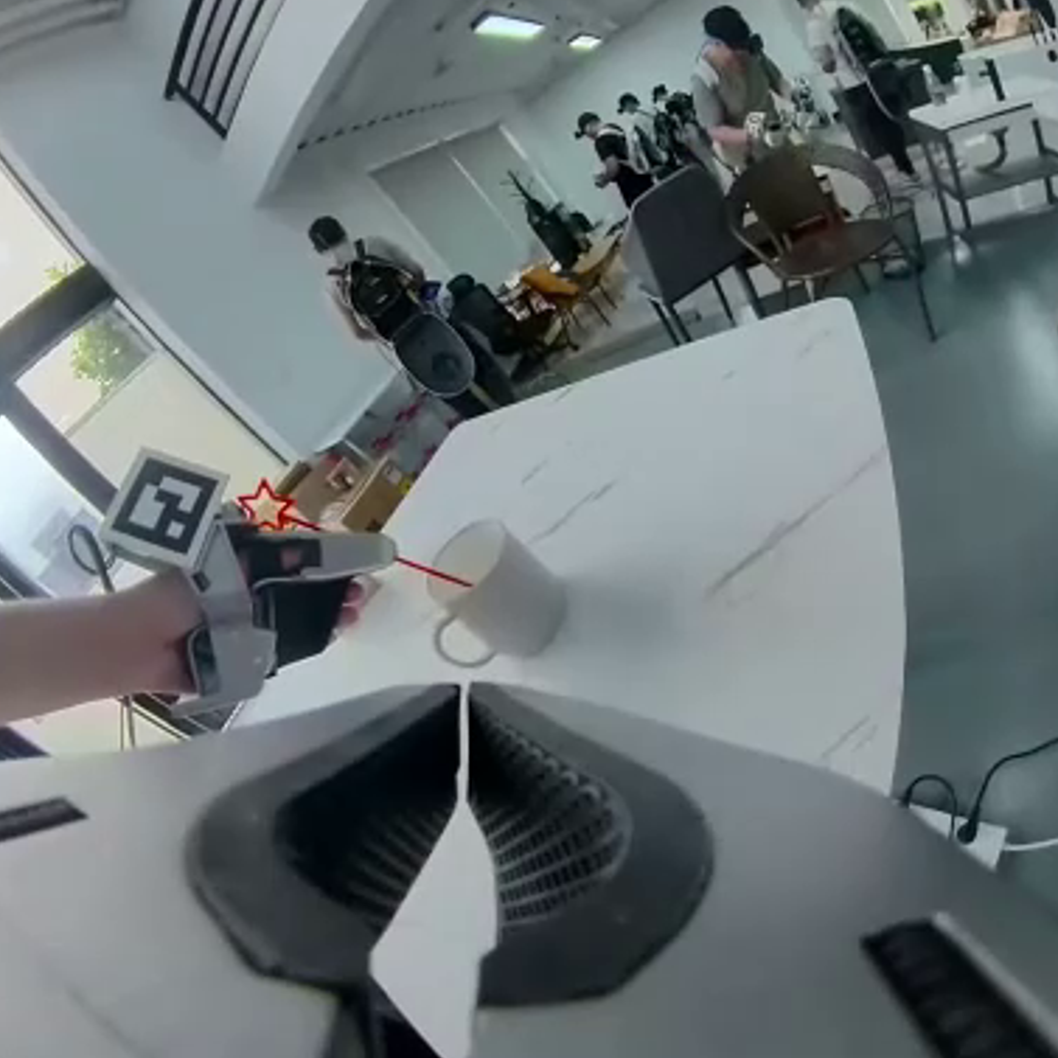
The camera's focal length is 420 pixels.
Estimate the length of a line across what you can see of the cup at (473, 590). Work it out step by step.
Physical size ~ 11.1 cm
Edge pixels: (439, 557), (535, 652)
Apparent size = sqrt((535 - 439)**2 + (652 - 557)**2) = 135 px
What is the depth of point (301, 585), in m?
0.285
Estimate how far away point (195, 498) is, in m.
0.226
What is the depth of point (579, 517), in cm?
42.3
